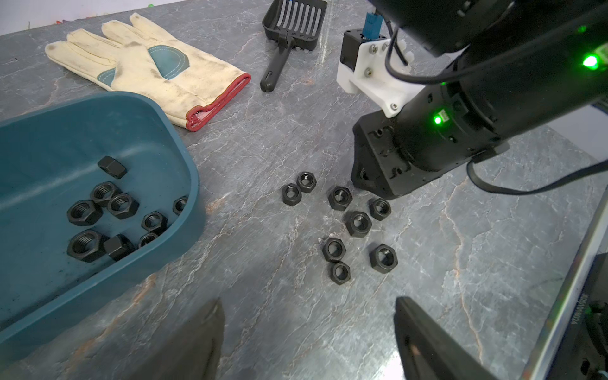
**quick check: the glove at column 142, row 62 left or right of the tool tip
(A) right
(B) left**
B

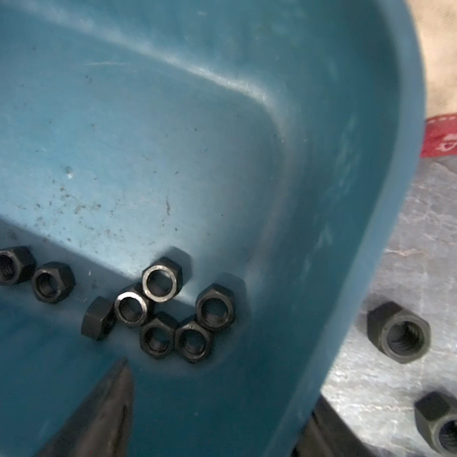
**quick check: the nut at column 450, row 426 left or right of the tool tip
(A) right
(B) left**
A

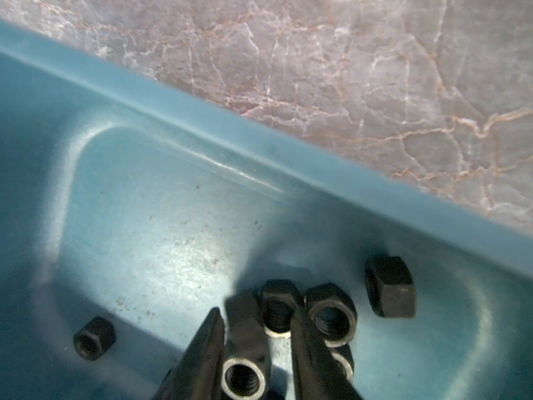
**quick check: the black nut at column 95, row 338 left or right of the tool tip
(A) left
(B) right**
A

